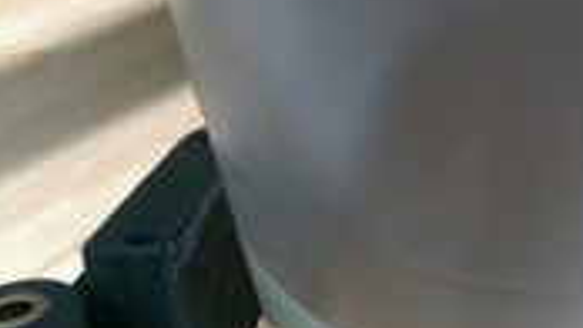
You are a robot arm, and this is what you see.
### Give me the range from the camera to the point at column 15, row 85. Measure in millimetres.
263 mm

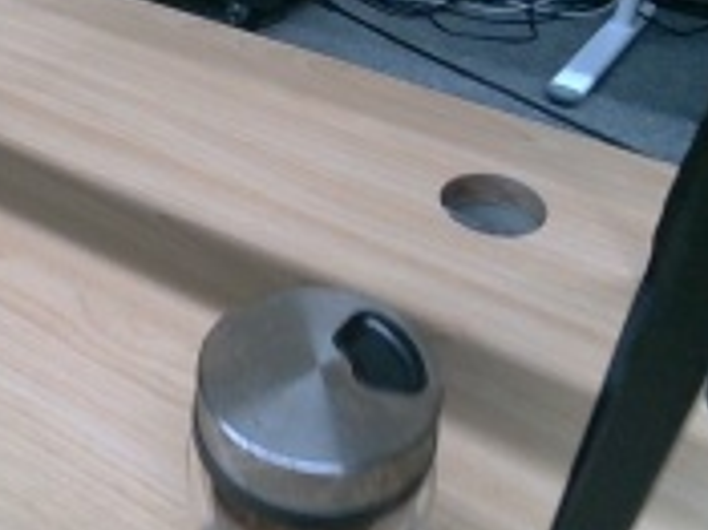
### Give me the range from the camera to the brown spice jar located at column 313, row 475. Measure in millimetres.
194 mm

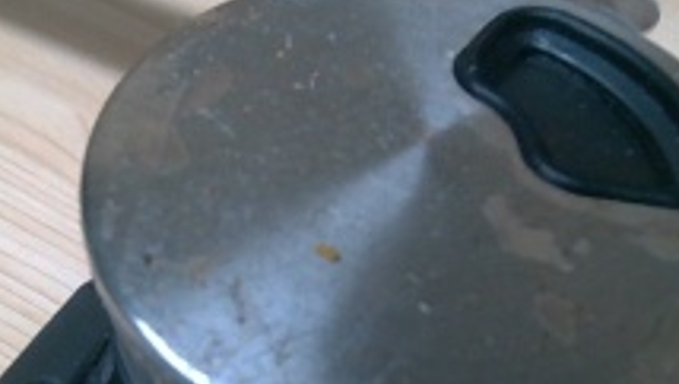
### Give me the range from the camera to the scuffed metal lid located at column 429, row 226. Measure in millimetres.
63 mm

